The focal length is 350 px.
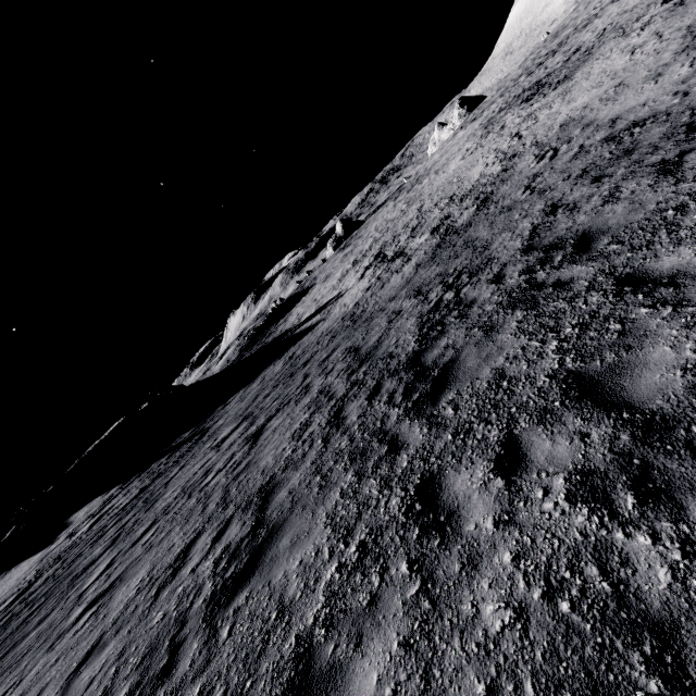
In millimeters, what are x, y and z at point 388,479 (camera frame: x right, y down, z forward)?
(567, 1823, 4840)

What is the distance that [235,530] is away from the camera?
6.58 metres

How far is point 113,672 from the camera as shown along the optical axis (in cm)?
530

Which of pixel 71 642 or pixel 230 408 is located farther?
pixel 230 408

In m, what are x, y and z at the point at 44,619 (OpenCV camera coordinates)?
(-8.39, 7.49, 9.61)

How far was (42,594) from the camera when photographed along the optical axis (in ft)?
39.0

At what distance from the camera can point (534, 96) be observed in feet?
101

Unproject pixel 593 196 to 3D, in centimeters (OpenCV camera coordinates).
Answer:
(598, -370, 848)

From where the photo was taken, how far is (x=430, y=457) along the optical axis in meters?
4.64

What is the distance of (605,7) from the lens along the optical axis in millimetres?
40812

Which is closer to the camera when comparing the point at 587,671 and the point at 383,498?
the point at 587,671

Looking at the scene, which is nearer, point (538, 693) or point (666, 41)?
point (538, 693)

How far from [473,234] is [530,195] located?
2.26 metres

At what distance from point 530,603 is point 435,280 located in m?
10.8

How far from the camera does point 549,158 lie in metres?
14.5

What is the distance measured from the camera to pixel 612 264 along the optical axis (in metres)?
5.59

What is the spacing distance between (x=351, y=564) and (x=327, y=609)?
49 cm

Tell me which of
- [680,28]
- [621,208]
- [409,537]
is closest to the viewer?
[409,537]

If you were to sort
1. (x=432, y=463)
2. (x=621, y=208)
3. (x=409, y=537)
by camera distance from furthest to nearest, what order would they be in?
(x=621, y=208), (x=432, y=463), (x=409, y=537)

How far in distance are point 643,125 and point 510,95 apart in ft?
164

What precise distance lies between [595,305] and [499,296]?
2584mm

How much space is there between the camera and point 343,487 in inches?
213

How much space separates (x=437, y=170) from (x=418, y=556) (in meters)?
52.5
